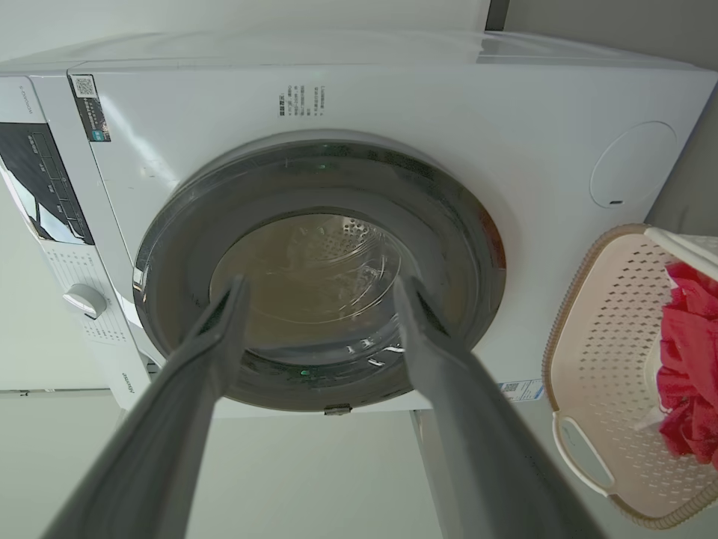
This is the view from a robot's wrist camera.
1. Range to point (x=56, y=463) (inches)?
52.1 in
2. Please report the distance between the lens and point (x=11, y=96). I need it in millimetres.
326 mm
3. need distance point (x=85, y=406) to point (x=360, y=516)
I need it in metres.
1.301 m
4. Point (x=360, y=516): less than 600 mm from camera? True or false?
false
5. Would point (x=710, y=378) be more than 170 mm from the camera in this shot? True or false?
true
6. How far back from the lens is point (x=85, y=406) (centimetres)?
153.7 cm
